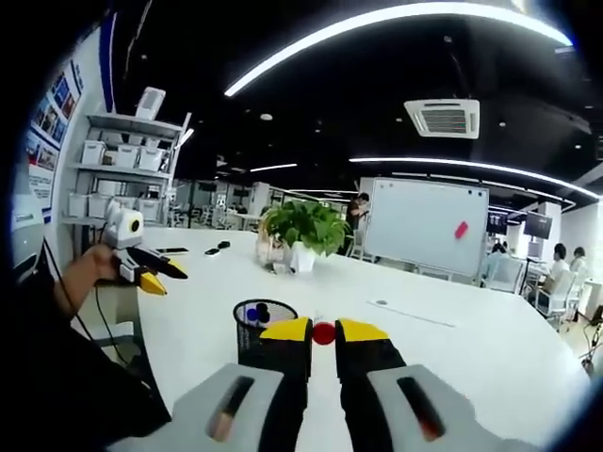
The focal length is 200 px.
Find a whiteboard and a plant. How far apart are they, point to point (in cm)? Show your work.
Whiteboard: at (415, 217), depth ≈ 129.1 cm
Plant: at (311, 223), depth ≈ 76.5 cm
Difference across the image ≈ 73.2 cm
Depth difference = 129.1 - 76.5 = 52.6 cm
Total distance = √(difference across the image² + depth difference²) = √(73.2² + 52.6²) = 90.1 cm
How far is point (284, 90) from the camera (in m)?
2.35
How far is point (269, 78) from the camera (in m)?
2.07
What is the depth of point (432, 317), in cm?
47.4
